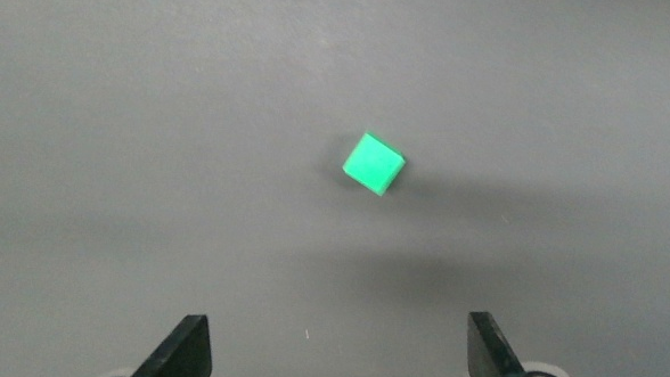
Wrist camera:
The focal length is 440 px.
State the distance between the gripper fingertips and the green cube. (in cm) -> 20.3
